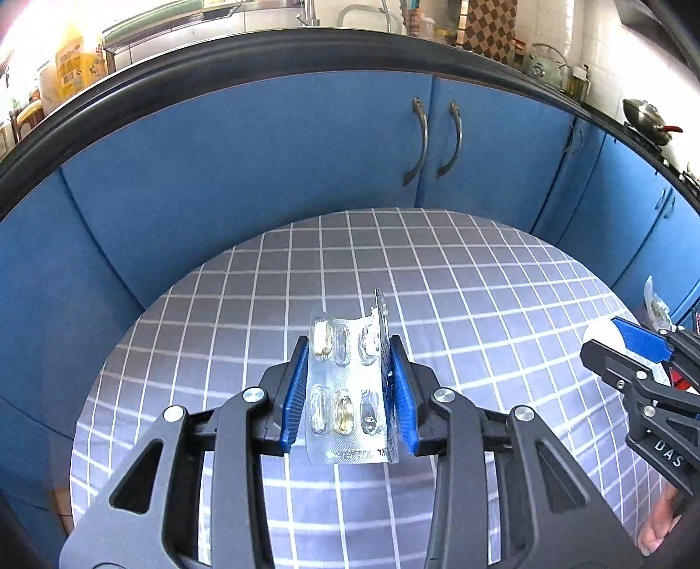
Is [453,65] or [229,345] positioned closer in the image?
[229,345]

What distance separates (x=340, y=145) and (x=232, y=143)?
104mm

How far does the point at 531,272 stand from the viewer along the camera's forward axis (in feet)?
0.722

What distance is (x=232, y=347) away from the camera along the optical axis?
0.552ft

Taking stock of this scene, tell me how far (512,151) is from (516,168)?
0.070 m

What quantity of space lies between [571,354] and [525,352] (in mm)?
53

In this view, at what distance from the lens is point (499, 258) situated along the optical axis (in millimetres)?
231

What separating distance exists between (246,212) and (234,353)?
0.429ft

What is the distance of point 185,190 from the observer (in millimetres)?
181

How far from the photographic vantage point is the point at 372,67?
19.2 centimetres

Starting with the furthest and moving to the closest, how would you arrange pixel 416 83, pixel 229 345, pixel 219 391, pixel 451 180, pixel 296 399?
pixel 451 180
pixel 416 83
pixel 229 345
pixel 219 391
pixel 296 399

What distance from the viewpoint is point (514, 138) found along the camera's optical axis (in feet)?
1.293

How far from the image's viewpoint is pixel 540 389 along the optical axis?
0.147m

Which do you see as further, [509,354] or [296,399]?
[509,354]

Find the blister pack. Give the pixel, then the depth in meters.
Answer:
(348,393), 0.101 meters

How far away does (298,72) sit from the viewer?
166 mm

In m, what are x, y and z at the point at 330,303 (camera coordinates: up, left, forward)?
(-0.015, 0.013, 0.195)

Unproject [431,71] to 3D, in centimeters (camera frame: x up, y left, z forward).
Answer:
(23.4, -9.1, 22.2)
